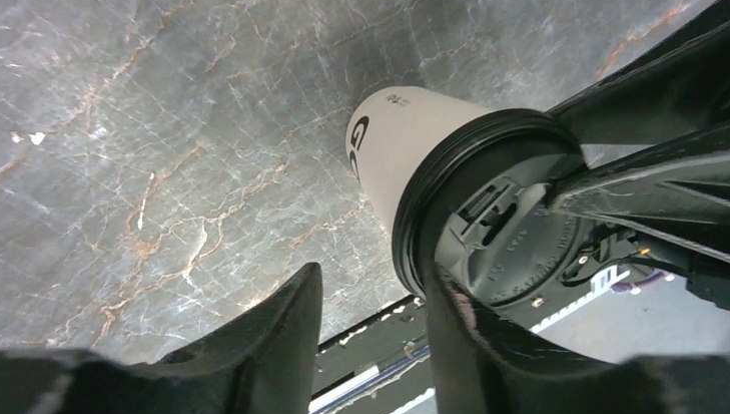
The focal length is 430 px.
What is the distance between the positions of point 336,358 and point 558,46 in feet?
0.89

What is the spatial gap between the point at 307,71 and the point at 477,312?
171 millimetres

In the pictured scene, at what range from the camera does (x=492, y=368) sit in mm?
65

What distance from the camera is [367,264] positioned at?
0.30m

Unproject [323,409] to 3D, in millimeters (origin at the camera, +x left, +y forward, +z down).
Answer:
(34, 356, 169)

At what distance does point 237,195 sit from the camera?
247mm

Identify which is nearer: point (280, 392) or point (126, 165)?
point (280, 392)

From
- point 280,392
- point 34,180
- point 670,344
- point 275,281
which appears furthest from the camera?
point 670,344

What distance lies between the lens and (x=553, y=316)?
1.347ft

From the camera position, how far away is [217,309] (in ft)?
0.91

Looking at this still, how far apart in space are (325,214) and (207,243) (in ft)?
0.23

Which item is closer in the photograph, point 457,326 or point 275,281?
point 457,326

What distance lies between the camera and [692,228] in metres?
0.16

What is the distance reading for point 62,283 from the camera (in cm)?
23.4

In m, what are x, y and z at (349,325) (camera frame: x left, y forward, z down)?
(0.011, 0.325, 0.089)

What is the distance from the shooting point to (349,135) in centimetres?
24.2

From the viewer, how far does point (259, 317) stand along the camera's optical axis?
96 mm

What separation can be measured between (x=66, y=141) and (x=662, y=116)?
264 mm

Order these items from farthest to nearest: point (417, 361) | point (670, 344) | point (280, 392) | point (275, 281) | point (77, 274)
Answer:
point (670, 344) > point (417, 361) > point (275, 281) > point (77, 274) > point (280, 392)

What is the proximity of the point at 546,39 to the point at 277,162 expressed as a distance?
183 millimetres

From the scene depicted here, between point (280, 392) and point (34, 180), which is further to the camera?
point (34, 180)

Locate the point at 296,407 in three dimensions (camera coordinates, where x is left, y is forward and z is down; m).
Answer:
(0.017, 0.105, 0.049)

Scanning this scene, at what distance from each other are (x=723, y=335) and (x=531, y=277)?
614mm
